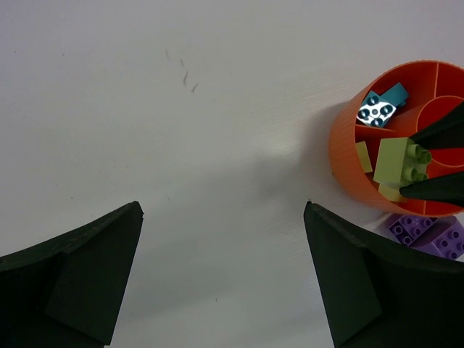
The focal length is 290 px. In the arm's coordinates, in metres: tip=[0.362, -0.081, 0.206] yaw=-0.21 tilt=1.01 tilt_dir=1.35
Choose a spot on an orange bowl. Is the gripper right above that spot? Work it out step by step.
Orange bowl: at (433, 83)
Going straight down, the gripper lands at: (227, 213)
Error right in the image ≈ 0.199 m
Error up in the image ≈ 0.119 m
Image right, in the arm's axes = (cos(yaw), sin(yaw)) = (cos(-0.21), sin(-0.21)) = (0.978, -0.208)
Image up, in the arm's axes = (-sin(yaw), cos(yaw)) = (0.208, 0.978)
Move = error right · image right + error up · image up = 0.199 · (0.978, -0.208) + 0.119 · (0.208, 0.978) = (0.219, 0.075) m
New position = tip + move = (0.362, -0.081) + (0.219, 0.075) = (0.581, -0.006) m
Distance to move = √(0.219² + 0.075²) = 0.231 m
Lined up (within 0.02 m)? 0.231 ≥ 0.02, so no
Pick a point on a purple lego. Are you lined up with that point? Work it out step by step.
Purple lego: at (407, 228)
Going straight down, the gripper lands at: (227, 213)
Error right in the image ≈ 0.211 m
Error up in the image ≈ -0.020 m
Image right, in the arm's axes = (cos(yaw), sin(yaw)) = (cos(-0.21), sin(-0.21)) = (0.978, -0.208)
Image up, in the arm's axes = (-sin(yaw), cos(yaw)) = (0.208, 0.978)
Move = error right · image right + error up · image up = 0.211 · (0.978, -0.208) + (-0.020) · (0.208, 0.978) = (0.202, -0.063) m
New position = tip + move = (0.362, -0.081) + (0.202, -0.063) = (0.564, -0.144) m
Distance to move = √(0.202² + (-0.063)²) = 0.212 m
Lined up (within 0.02 m)? 0.212 ≥ 0.02, so no
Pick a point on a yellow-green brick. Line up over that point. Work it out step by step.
Yellow-green brick: at (403, 159)
Going straight down, the gripper lands at: (227, 213)
Error right in the image ≈ 0.122 m
Error up in the image ≈ 0.033 m
Image right, in the arm's axes = (cos(yaw), sin(yaw)) = (cos(-0.21), sin(-0.21)) = (0.978, -0.208)
Image up, in the arm's axes = (-sin(yaw), cos(yaw)) = (0.208, 0.978)
Move = error right · image right + error up · image up = 0.122 · (0.978, -0.208) + 0.033 · (0.208, 0.978) = (0.126, 0.007) m
New position = tip + move = (0.362, -0.081) + (0.126, 0.007) = (0.488, -0.074) m
Distance to move = √(0.126² + 0.007²) = 0.126 m
Lined up to begin with (within 0.02 m)? 0.126 ≥ 0.02, so no
